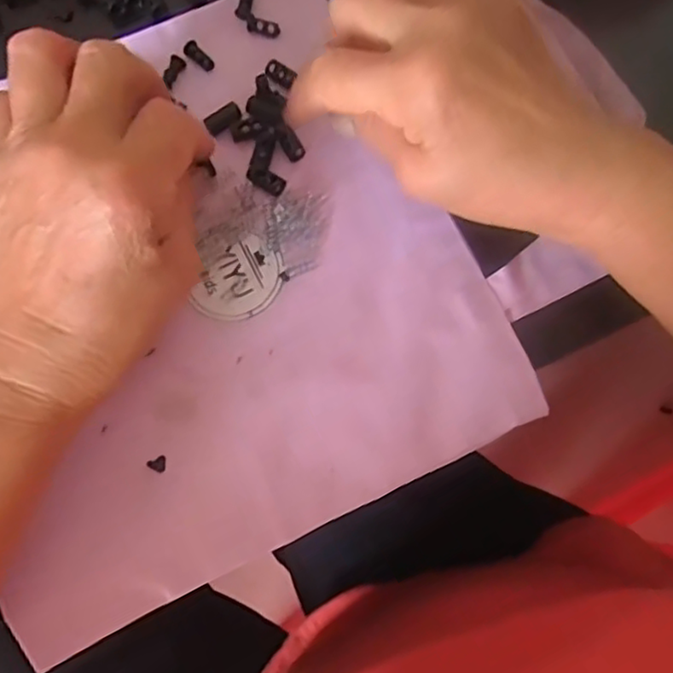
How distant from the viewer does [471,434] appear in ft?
0.980

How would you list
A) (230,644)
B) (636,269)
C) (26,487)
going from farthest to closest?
(230,644) > (636,269) > (26,487)

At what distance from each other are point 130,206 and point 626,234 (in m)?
0.187

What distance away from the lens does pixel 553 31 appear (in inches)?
13.34

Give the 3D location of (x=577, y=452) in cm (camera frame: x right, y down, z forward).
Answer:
(40.1, 19.4, 109.4)

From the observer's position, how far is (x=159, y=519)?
284 millimetres

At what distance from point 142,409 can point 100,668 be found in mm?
233

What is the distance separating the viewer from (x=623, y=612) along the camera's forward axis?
0.853 feet

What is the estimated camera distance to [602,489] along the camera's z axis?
43.29 inches

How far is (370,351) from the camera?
299mm

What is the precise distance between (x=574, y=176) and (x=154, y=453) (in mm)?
206

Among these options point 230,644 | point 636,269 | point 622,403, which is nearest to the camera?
point 636,269

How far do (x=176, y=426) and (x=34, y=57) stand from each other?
152 mm

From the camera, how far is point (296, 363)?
11.77 inches

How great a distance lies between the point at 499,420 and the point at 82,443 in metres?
0.183

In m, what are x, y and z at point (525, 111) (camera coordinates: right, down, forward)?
(0.071, -0.083, 0.251)

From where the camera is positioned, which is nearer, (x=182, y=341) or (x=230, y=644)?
(x=182, y=341)

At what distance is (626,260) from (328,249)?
0.429ft

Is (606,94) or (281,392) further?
(606,94)

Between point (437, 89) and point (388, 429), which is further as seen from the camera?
point (388, 429)

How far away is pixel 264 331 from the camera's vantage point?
1.006 ft

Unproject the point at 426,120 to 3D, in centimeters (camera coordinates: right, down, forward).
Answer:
(3.3, -7.7, 24.4)

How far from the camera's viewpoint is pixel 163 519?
0.933ft
